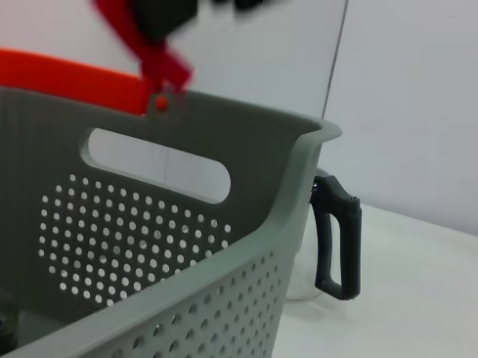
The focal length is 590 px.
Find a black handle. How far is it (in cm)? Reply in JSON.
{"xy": [330, 200], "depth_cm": 50.3}
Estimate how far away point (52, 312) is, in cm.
44.2
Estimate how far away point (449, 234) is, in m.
0.822
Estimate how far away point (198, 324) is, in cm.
21.4
